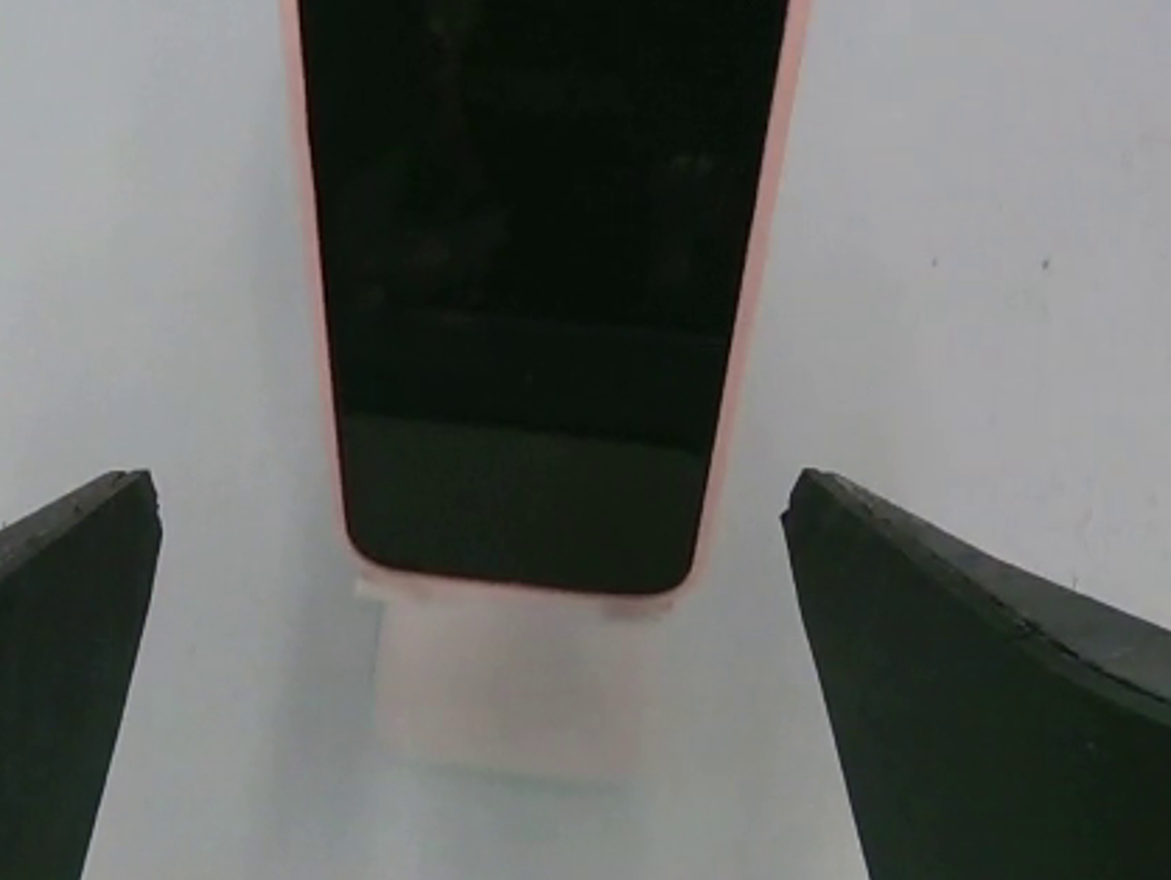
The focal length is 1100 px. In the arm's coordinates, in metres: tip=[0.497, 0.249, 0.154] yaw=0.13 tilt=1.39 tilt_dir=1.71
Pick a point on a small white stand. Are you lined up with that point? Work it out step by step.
Small white stand: pixel (519, 679)
Going straight down, the gripper lands at: (528, 702)
Gap right in the image ~ -0.001 m
Gap up in the image ~ 0.005 m
Image right, in the arm's axes = (cos(yaw), sin(yaw)) = (cos(0.13), sin(0.13)) = (0.992, 0.130)
Image up, in the arm's axes = (-sin(yaw), cos(yaw)) = (-0.130, 0.992)
Move = gap right * image right + gap up * image up = -0.001 * (0.992, 0.130) + 0.005 * (-0.130, 0.992) = (-0.002, 0.005) m
New position = tip + move = (0.497, 0.249) + (-0.002, 0.005) = (0.495, 0.254) m
Distance to move = sqrt((-0.002)**2 + 0.005**2) = 0.005 m
Lined up (within 0.02 m)? 0.005 < 0.02, so yes
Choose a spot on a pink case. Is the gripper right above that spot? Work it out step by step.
Pink case: pixel (539, 175)
Going straight down, the gripper lands at: (528, 702)
Gap right in the image ~ 0.012 m
Gap up in the image ~ 0.054 m
Image right, in the arm's axes = (cos(yaw), sin(yaw)) = (cos(0.13), sin(0.13)) = (0.992, 0.130)
Image up, in the arm's axes = (-sin(yaw), cos(yaw)) = (-0.130, 0.992)
Move = gap right * image right + gap up * image up = 0.012 * (0.992, 0.130) + 0.054 * (-0.130, 0.992) = (0.005, 0.055) m
New position = tip + move = (0.497, 0.249) + (0.005, 0.055) = (0.502, 0.304) m
Distance to move = sqrt(0.005**2 + 0.055**2) = 0.055 m
Lined up (within 0.02 m)? 0.055 >= 0.02, so no
